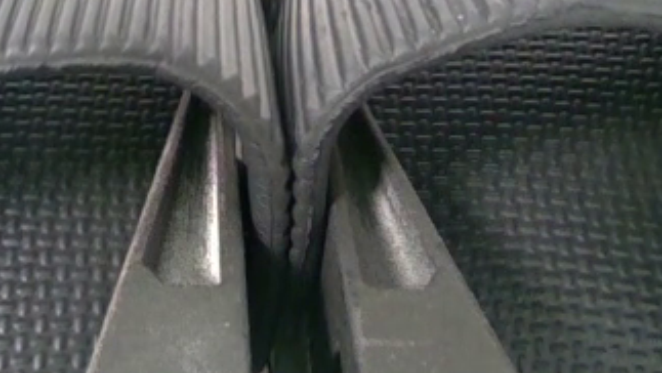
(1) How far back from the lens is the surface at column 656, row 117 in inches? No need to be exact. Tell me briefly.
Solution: Around 5 inches.
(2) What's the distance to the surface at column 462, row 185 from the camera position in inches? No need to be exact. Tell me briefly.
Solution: About 5 inches.
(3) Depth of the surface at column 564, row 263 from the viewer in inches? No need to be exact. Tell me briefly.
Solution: Depth: 5 inches.
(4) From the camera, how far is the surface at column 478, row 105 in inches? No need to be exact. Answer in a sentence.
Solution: That's 5 inches.
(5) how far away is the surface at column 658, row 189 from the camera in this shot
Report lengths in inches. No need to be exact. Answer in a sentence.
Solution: It's roughly 5 inches from the lens.
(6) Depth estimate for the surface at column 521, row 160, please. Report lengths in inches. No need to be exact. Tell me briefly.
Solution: Roughly 5 inches from the viewpoint.
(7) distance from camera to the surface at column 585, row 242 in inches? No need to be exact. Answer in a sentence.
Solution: That's 5 inches.
